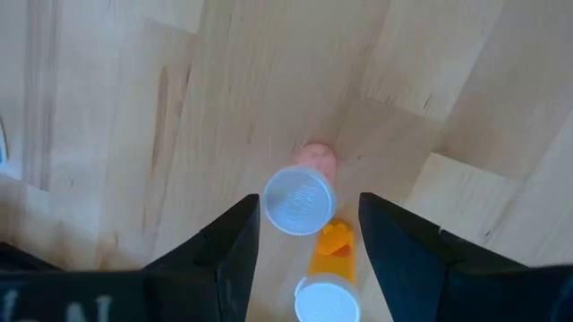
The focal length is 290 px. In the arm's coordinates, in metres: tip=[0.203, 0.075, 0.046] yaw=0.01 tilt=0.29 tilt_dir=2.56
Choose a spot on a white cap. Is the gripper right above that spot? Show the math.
White cap: pixel (327, 296)
Going straight down, the gripper lands at: (313, 211)
Error right in the picture ≈ 0.007 m
Error up in the picture ≈ -0.034 m
Picture right, in the arm's axes = (cos(yaw), sin(yaw)) = (cos(0.01), sin(0.01)) = (1.000, 0.010)
Picture up, in the arm's axes = (-sin(yaw), cos(yaw)) = (-0.010, 1.000)
Move = error right · picture right + error up · picture up = 0.007 · (1.000, 0.010) + (-0.034) · (-0.010, 1.000) = (0.007, -0.034) m
Target = tip + move = (0.203, 0.075) + (0.007, -0.034) = (0.210, 0.041) m
Length of the move = √(0.007² + (-0.034)²) = 0.035 m
Lined up (within 0.02 m)? 0.035 ≥ 0.02, so no
